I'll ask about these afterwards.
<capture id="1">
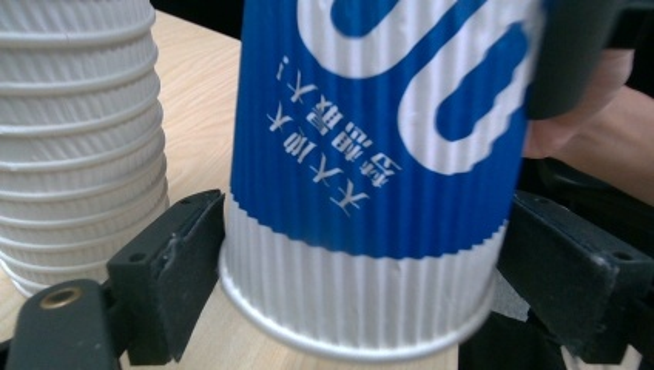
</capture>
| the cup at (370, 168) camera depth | 5 centimetres |
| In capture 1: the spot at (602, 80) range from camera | 14 centimetres |
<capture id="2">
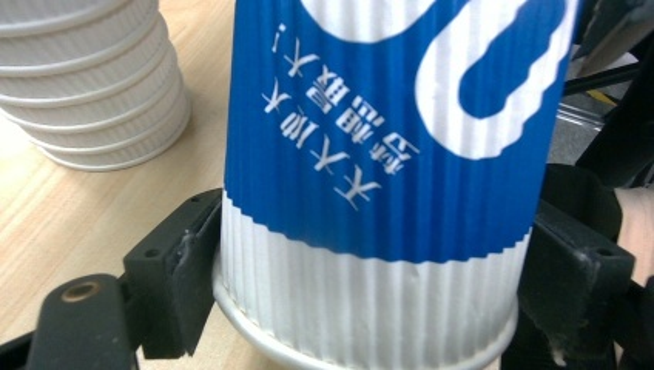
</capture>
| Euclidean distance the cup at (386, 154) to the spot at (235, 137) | 3 centimetres |
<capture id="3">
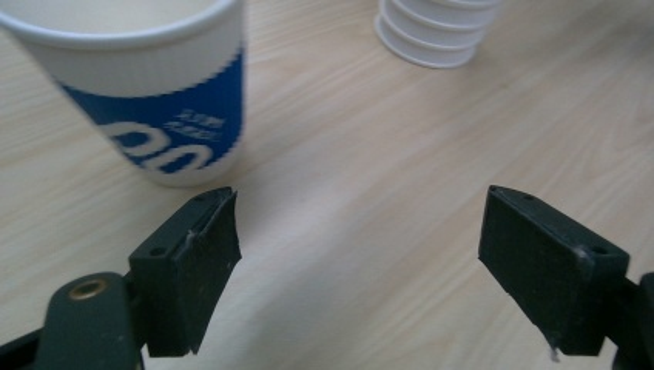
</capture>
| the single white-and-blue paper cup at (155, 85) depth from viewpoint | 10 centimetres |
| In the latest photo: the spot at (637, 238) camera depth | 18 centimetres |
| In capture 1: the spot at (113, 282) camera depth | 6 centimetres |
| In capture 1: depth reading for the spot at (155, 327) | 6 centimetres |
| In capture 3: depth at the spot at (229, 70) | 12 centimetres |
